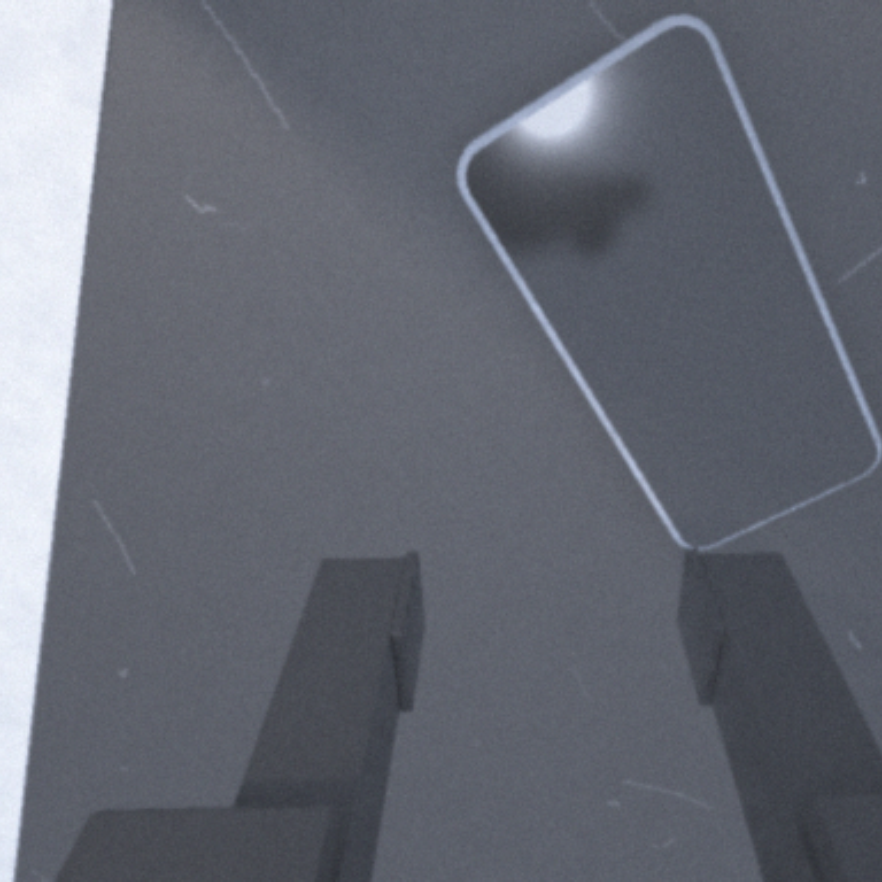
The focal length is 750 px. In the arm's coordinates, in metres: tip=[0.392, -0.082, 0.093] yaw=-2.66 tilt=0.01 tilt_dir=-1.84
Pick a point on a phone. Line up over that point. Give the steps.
Phone: pixel (676, 283)
Where the gripper would land: (532, 325)
Offset right in the picture: about 0.039 m
Offset up in the picture: about 0.015 m
Picture right, in the arm's axes = (cos(yaw), sin(yaw)) = (cos(-2.66), sin(-2.66)) = (-0.886, -0.463)
Picture up, in the arm's axes = (-sin(yaw), cos(yaw)) = (0.463, -0.886)
Move = offset right * picture right + offset up * picture up = 0.039 * (-0.886, -0.463) + 0.015 * (0.463, -0.886) = (-0.028, -0.031) m
Goal = tip + move = (0.392, -0.082) + (-0.028, -0.031) = (0.364, -0.113) m
Distance to move = sqrt((-0.028)^2 + (-0.031)^2) = 0.042 m
Lined up before moving (within 0.02 m)? 0.042 >= 0.02, so no
